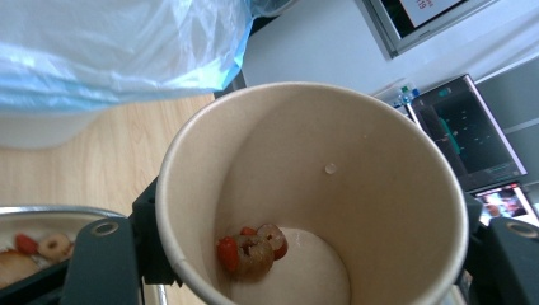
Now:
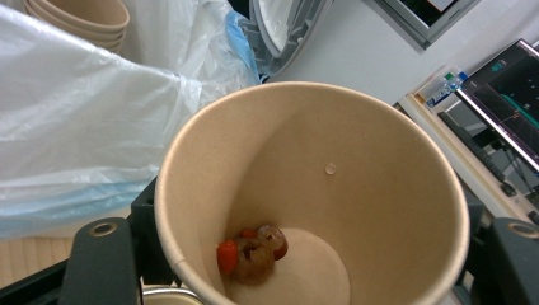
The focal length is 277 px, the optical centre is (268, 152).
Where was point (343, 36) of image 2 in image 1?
[323, 22]
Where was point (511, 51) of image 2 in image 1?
[457, 82]
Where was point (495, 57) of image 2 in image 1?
[444, 84]
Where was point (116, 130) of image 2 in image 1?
[81, 14]
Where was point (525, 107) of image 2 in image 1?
[454, 133]
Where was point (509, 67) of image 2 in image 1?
[451, 96]
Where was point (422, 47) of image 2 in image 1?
[390, 56]
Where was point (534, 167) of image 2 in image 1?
hidden
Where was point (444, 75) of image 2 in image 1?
[401, 87]
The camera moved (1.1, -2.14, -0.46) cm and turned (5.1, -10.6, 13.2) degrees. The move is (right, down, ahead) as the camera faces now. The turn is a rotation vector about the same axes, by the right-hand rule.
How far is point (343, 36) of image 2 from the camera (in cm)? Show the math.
Same point in image 1: (323, 22)
Lens distortion: small
With the camera's turn undone = (323, 22) rotated by (-5.1, 10.6, -13.2) degrees = (346, 31)
Disparity in y = 31 - 36 = -5 px, too small to triangulate
Depth ≈ 152.5 cm
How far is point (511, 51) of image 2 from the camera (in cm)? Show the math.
Same point in image 1: (457, 82)
Lens distortion: small
With the camera's turn undone = (457, 82) rotated by (-5.1, 10.6, -13.2) degrees = (514, 46)
Disparity in y = 46 - 51 = -5 px, too small to triangulate
Depth ≈ 138.2 cm
